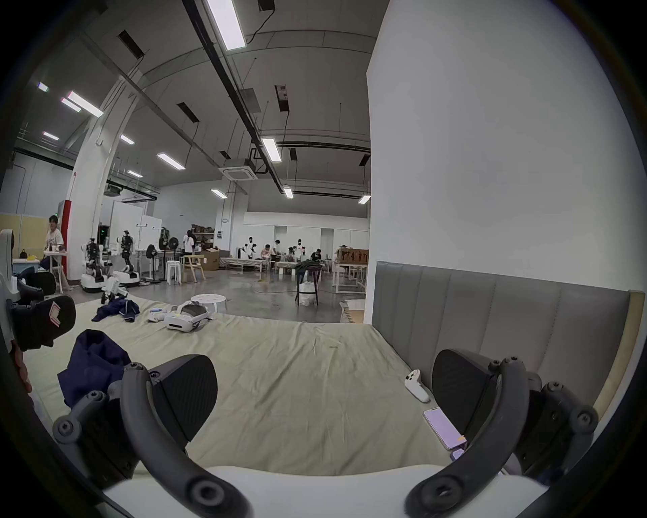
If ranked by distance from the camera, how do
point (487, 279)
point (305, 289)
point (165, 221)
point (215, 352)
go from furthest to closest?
point (165, 221)
point (305, 289)
point (215, 352)
point (487, 279)

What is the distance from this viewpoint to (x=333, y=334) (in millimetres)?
916

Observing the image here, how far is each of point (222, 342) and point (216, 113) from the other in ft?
22.205

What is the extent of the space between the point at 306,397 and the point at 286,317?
2.211 meters

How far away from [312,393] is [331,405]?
7.0 cm

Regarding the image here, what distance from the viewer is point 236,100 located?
2536 millimetres

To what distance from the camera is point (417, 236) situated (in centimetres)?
73.9

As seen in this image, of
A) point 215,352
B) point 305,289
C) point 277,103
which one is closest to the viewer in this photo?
point 215,352

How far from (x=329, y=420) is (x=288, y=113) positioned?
6.607 metres

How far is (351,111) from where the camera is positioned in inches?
180.15

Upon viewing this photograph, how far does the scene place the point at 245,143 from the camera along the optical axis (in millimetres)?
5910

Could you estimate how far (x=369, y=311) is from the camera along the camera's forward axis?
138.6cm

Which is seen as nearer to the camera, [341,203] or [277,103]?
[277,103]

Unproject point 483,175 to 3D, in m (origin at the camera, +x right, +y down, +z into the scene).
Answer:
(0.409, -0.216, 0.347)

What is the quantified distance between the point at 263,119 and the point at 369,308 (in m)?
6.400

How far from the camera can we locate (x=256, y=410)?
363mm

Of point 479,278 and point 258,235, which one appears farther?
point 258,235

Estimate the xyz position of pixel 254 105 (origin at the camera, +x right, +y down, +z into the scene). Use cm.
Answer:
(-202.9, -451.6, 418.3)

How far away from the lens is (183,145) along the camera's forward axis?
4.880 m

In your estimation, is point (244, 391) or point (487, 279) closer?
point (487, 279)

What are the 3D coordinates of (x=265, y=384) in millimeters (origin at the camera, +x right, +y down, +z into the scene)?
(-173, 372, 478)

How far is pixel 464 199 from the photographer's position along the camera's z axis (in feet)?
1.428

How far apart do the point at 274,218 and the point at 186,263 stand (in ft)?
12.832
